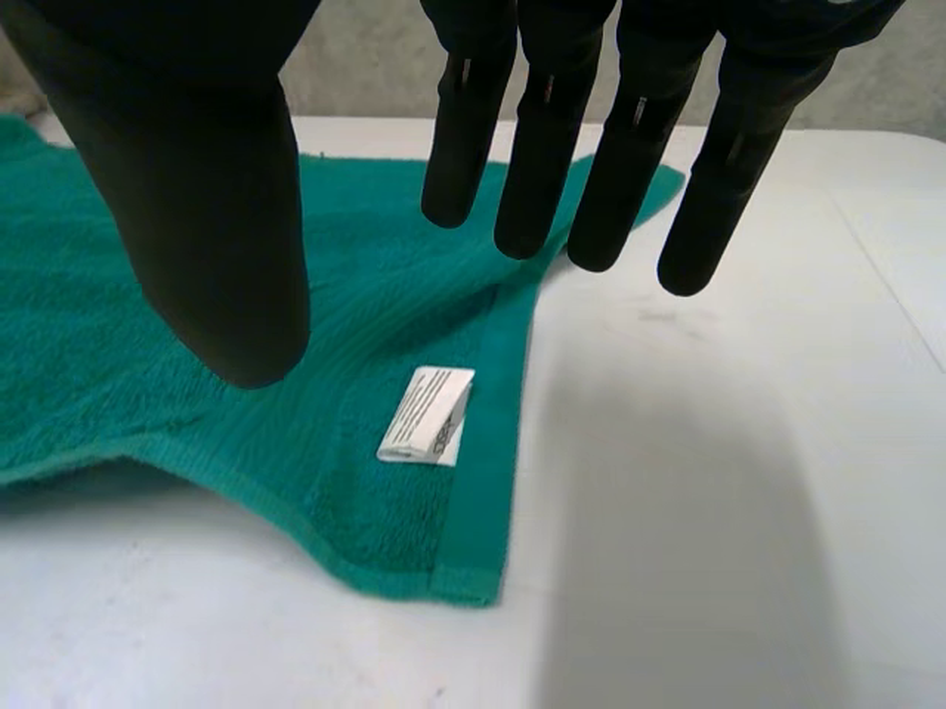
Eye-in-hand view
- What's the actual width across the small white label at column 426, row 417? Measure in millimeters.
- 25 millimeters
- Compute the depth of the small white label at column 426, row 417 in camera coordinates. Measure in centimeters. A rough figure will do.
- That's 21 centimeters.
